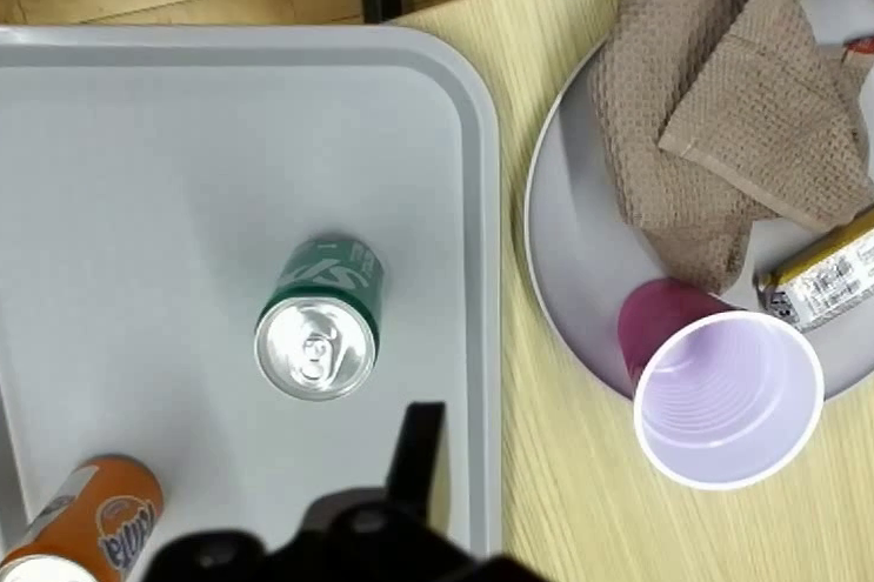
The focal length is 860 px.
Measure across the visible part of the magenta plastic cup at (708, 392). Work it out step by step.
Actual size ≈ 9.6 cm
Edges: (626, 362), (812, 432)
Size in pixels = √((812 − 626)² + (432 − 362)²) = 199 px
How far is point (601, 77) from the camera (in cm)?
41.4
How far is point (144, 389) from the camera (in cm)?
49.7
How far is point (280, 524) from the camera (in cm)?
53.5
